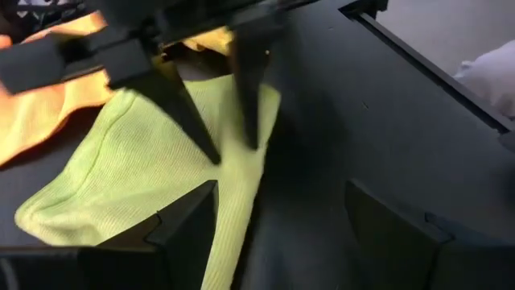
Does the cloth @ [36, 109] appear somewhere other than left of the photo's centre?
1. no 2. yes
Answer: 1
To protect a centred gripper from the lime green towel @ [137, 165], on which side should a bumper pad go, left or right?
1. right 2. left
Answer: 2
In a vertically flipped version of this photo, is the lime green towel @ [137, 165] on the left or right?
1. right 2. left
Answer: 2
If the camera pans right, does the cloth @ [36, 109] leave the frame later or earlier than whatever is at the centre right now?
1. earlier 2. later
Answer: 1
